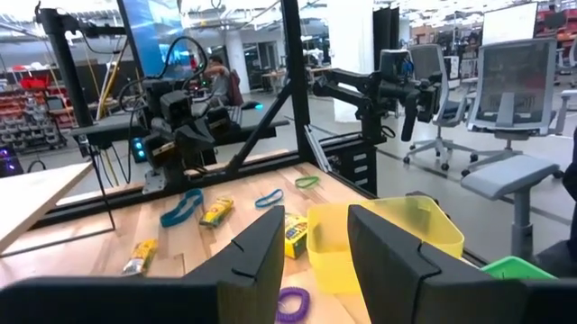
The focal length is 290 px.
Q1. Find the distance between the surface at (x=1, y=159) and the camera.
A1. 394.3 cm.

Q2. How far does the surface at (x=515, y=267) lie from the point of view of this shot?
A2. 30.3 cm.

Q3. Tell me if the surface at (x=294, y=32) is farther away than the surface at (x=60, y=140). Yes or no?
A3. No.

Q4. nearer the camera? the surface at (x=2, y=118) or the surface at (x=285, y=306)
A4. The surface at (x=285, y=306).

